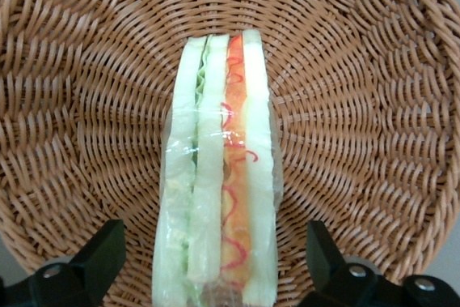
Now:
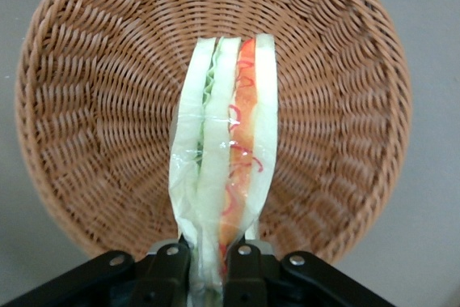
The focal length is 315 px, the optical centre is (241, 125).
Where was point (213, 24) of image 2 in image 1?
[232, 12]
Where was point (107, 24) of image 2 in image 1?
[99, 4]
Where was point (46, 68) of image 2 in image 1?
[13, 52]
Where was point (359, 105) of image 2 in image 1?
[406, 122]
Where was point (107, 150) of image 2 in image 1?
[89, 162]
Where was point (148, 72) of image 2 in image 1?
[146, 67]
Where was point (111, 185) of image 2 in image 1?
[90, 206]
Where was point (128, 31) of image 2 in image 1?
[124, 15]
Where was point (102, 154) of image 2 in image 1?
[81, 166]
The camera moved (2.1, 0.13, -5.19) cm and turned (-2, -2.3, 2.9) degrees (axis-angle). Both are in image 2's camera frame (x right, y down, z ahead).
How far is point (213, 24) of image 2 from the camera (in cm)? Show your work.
Same point in image 1: (232, 12)
Lens distortion: small
With the camera's turn undone = (232, 12) rotated by (2, 2.3, -2.9) degrees = (239, 0)
Disparity in x = 239 − 213 = 26 px
Pixels from centre = 239 − 241 = -2 px
Depth = (focal length × move right − pixels from centre × move ahead) ÷ disparity = (315 × 2.1 − (-2) × (-5.19)) ÷ 26 = (661.5 − 10.38) ÷ 26 = 651.12 ÷ 26 = 25.0 cm
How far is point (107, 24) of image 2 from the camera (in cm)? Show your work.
Same point in image 1: (99, 4)
Lens distortion: small
With the camera's turn undone = (99, 4) rotated by (2, 2.3, -2.9) degrees = (106, 1)
Disparity in y = 1 − 24 = -23 px
Pixels from centre = 1 − 125 = -124 px
Depth = (focal length × move down − pixels from centre × move ahead) ÷ disparity = (315 × 0.13 − (-124) × (-5.19)) ÷ (-23) = (40.95 − 643.56) ÷ (-23) = -602.61 ÷ (-23) = 26.2 cm
